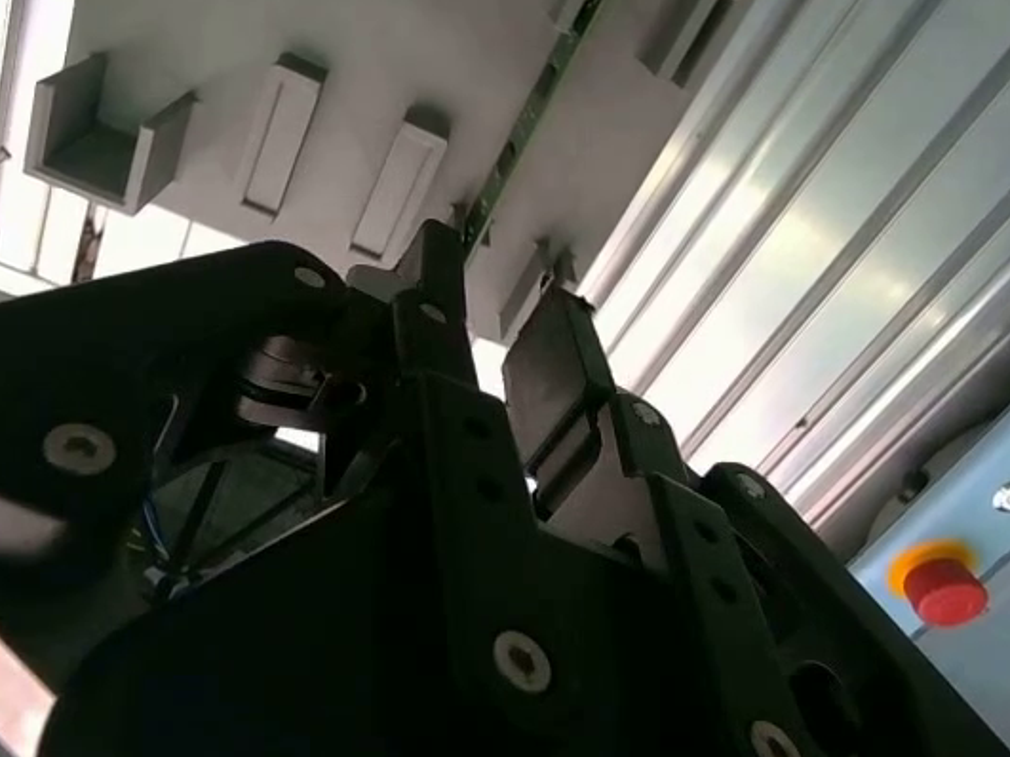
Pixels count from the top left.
Operator: the red button, width
Robot: 2.9 cm
